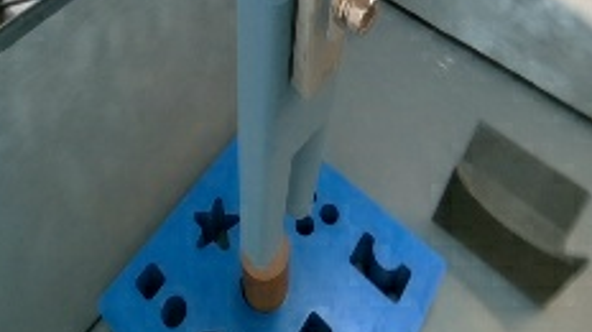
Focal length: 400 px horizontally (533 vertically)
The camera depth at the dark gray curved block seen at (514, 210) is 44 cm.
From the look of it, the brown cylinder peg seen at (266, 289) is 32 cm from the camera.
